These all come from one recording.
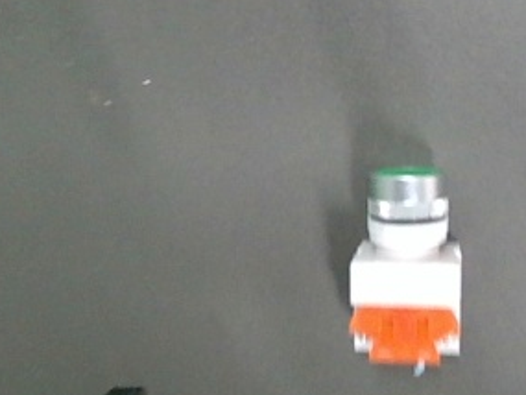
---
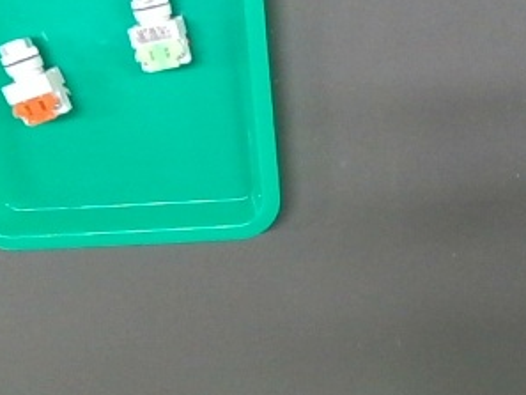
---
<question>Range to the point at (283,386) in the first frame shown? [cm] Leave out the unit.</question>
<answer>28.3</answer>
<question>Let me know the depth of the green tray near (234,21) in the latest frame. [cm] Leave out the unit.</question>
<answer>53.3</answer>
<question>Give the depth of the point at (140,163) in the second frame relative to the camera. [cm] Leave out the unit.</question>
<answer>58.7</answer>
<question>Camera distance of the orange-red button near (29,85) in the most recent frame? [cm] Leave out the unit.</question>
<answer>53.8</answer>
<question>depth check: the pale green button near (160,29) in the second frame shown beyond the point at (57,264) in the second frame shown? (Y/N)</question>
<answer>N</answer>
